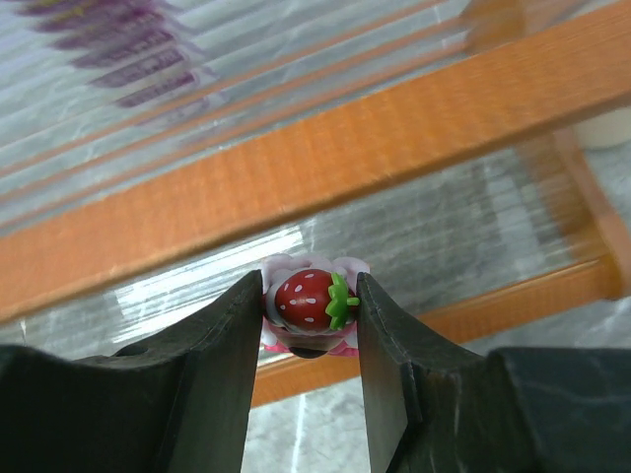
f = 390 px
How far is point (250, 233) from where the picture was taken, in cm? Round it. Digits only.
9
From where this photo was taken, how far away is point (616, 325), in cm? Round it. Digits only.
20
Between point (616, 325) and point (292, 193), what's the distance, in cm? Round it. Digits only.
21
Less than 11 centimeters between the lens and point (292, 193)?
yep
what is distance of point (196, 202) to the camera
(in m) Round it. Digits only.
0.09
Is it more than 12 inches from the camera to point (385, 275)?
nope
